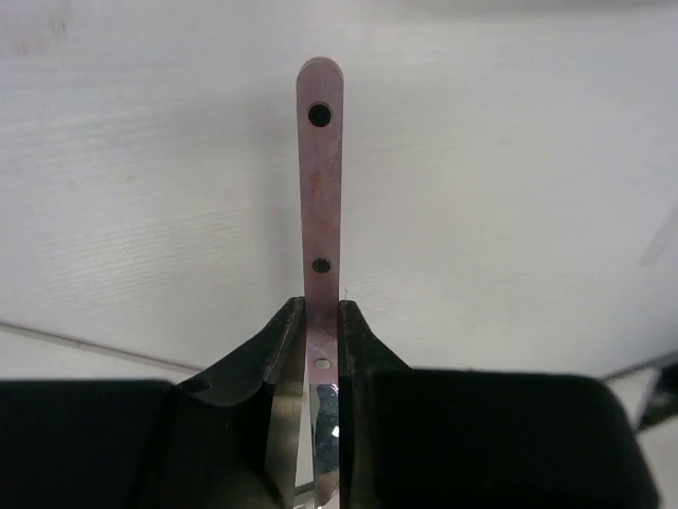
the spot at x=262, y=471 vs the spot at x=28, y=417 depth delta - 3.4 cm
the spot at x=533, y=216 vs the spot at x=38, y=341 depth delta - 5.5 cm
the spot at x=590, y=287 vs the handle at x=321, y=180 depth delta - 19.9 cm
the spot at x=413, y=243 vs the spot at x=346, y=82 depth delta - 5.6 cm
